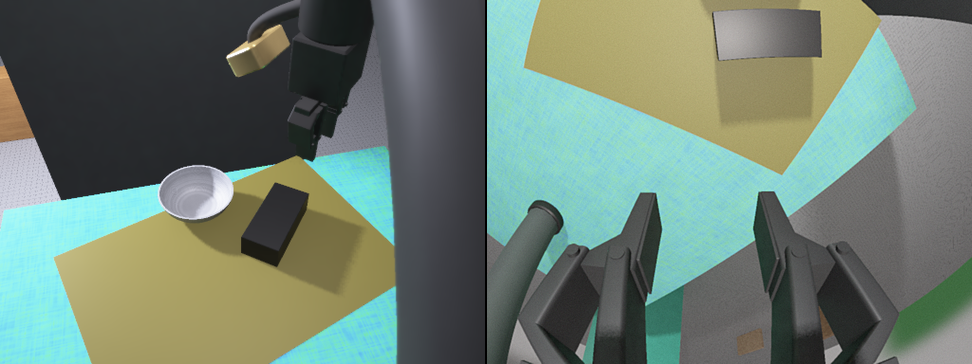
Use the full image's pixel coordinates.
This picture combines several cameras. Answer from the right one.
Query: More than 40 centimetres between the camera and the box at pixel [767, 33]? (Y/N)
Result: N
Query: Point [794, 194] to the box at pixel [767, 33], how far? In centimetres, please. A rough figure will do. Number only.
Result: 29
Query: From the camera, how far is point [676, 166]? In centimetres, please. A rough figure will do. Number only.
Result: 40
